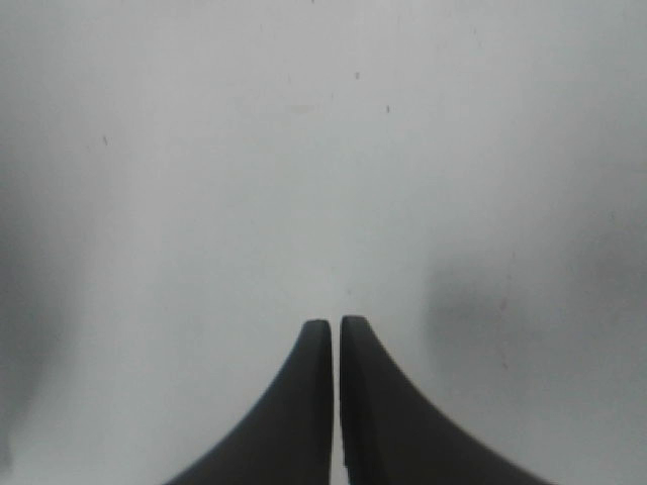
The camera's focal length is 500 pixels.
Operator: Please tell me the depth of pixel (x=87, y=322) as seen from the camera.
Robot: 214 mm.
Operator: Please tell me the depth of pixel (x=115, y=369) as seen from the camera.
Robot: 209 mm.
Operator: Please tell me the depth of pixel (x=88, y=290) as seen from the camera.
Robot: 216 mm.
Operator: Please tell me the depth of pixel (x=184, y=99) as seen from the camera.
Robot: 218 mm.
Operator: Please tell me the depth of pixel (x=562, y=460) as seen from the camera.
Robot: 174 mm.
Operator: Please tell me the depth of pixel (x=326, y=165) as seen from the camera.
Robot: 202 mm.
